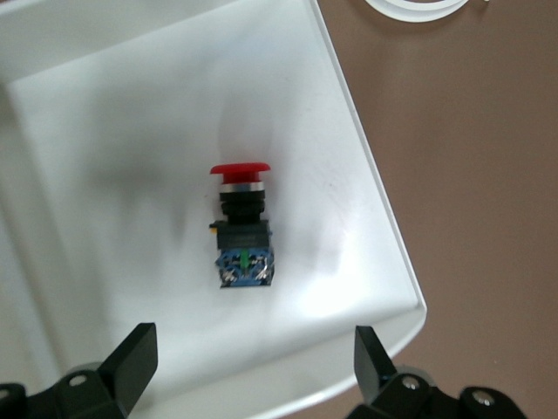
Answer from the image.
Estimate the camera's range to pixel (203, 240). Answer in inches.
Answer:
Close to 9.7 in.
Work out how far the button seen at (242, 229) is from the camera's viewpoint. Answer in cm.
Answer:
Its depth is about 21.5 cm.
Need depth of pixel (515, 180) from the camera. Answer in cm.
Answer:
Its depth is about 37.7 cm.
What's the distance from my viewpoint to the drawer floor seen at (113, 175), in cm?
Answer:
The camera is 24.8 cm from the drawer floor seen at (113, 175).
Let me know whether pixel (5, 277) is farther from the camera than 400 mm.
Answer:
nope
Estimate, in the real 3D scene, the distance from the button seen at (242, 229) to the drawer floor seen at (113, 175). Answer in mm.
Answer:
Straight line: 111 mm.
